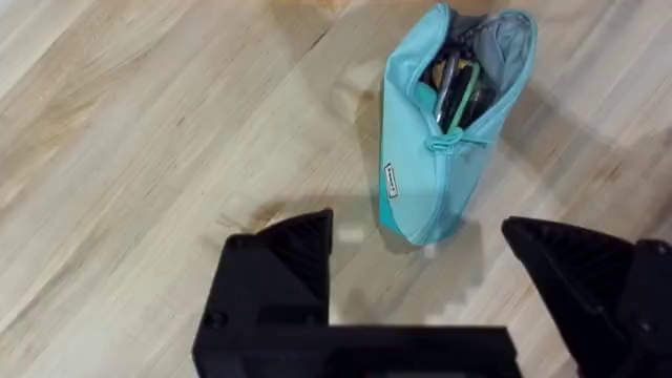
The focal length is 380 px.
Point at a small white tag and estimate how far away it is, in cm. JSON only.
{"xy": [393, 192], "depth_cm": 36.6}
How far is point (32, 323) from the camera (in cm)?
40.2
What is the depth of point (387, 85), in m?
0.35
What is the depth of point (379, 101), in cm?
41.7
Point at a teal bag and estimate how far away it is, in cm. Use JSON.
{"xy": [433, 161], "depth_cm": 32.4}
